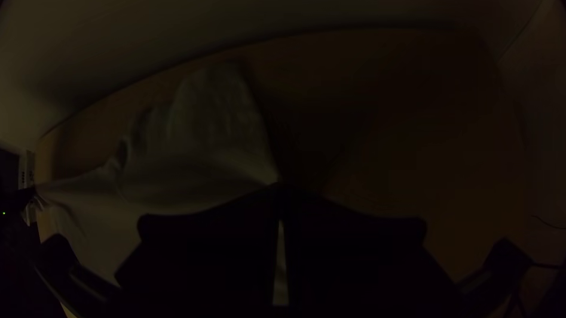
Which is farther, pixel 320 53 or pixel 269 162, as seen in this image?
pixel 320 53

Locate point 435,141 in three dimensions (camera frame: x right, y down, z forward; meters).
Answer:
(0.141, -0.012, 0.152)

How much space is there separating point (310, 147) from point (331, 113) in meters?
0.04

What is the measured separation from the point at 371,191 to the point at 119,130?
29.8 cm

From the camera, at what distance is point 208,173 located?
150 millimetres

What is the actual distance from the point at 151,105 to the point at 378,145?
9.32 inches

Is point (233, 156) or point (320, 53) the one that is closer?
point (233, 156)

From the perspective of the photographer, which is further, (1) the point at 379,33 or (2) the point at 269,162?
(1) the point at 379,33

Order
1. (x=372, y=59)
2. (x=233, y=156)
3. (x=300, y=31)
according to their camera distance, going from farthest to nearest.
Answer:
(x=300, y=31), (x=372, y=59), (x=233, y=156)

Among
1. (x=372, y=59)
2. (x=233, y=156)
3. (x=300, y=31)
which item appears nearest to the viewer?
(x=233, y=156)

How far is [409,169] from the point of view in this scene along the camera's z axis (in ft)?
0.50

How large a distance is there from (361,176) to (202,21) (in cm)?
22.4

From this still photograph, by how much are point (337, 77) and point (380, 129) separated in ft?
0.20

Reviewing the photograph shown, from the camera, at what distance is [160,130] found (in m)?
0.16

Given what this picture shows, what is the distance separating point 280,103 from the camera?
0.18 meters

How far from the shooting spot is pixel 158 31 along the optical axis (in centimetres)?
16.8

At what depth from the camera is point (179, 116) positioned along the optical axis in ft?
0.52

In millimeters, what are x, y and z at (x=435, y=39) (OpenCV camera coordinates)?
(184, -136, 162)

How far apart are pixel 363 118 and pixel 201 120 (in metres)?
0.14

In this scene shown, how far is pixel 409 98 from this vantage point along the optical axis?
0.16 meters

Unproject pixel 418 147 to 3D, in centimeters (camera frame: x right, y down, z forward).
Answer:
(12.1, -0.7, 15.4)

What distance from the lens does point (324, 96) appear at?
0.567 feet

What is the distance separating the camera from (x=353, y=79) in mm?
171
